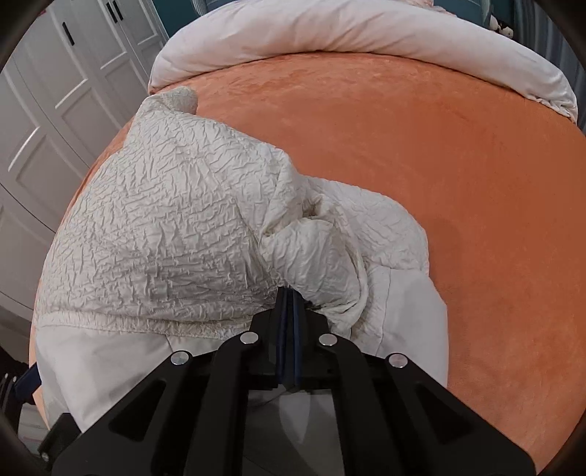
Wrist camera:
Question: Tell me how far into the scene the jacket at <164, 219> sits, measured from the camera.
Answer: about 9.6 cm

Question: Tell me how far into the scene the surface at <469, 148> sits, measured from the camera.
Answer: about 18.2 cm

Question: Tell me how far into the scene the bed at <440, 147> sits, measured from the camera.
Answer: about 18.9 cm

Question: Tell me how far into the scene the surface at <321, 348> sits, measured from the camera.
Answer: about 7.1 cm

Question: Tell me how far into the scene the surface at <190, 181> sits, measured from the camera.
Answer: about 10.4 cm

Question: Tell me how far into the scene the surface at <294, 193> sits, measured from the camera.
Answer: about 11.0 cm

